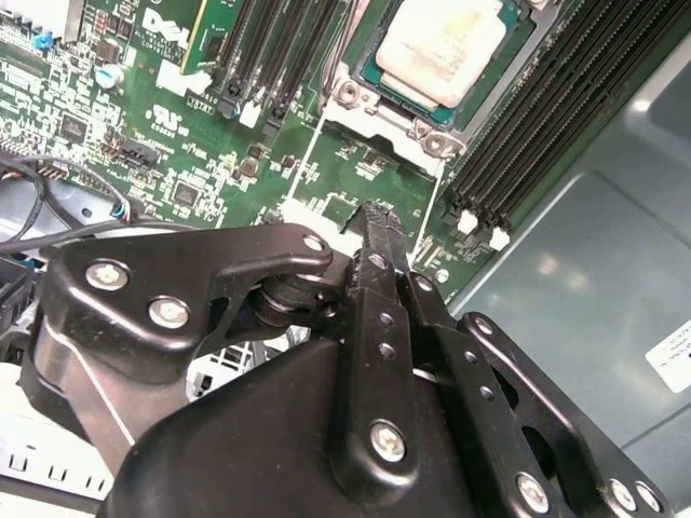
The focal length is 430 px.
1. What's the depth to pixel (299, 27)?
17.7 cm
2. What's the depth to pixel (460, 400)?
8.1 cm
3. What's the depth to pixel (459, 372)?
8.7 cm
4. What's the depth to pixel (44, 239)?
21.2 cm
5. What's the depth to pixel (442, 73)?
18.1 cm
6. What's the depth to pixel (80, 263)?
6.9 cm
